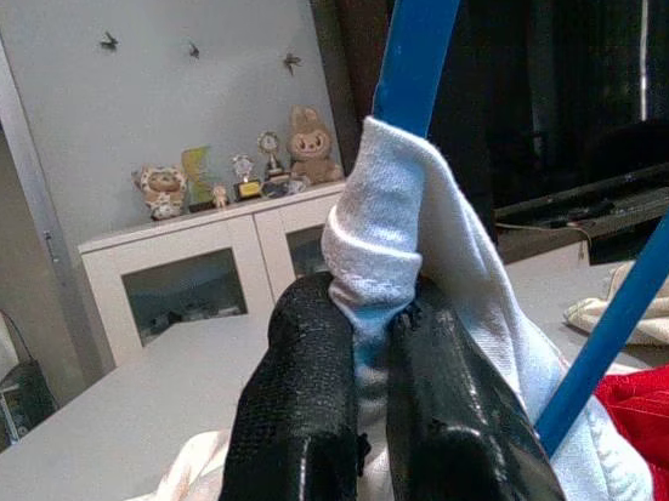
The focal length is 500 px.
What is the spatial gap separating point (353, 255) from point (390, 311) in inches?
0.43

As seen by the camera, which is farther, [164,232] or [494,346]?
[164,232]

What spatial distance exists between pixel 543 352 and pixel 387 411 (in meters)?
0.037

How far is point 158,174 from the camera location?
1.302 meters

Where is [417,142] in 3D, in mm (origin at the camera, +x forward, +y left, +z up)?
(71, -12, 15)

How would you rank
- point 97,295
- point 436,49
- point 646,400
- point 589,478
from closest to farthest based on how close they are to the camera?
point 436,49
point 589,478
point 646,400
point 97,295

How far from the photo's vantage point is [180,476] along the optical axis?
0.326 meters

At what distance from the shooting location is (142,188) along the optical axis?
128.5 cm

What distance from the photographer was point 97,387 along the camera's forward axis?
71.4 cm

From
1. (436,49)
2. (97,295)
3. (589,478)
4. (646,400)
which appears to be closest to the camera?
(436,49)

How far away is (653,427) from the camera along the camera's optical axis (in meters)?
0.251

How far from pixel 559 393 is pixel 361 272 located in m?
0.045

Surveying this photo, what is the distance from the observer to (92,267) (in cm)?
97.4

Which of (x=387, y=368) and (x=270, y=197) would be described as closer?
(x=387, y=368)

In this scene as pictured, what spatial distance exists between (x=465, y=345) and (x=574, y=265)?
1461mm

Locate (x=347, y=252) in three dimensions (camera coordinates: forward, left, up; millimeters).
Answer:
(76, -2, 0)

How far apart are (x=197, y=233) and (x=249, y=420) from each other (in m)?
1.023

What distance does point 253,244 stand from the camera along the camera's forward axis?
1088 millimetres

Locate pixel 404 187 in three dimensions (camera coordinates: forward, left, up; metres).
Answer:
(0.073, -0.010, 0.009)

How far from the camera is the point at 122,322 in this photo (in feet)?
3.334

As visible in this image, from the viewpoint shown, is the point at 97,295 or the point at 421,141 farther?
the point at 97,295

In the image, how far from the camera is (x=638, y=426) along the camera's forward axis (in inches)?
10.22
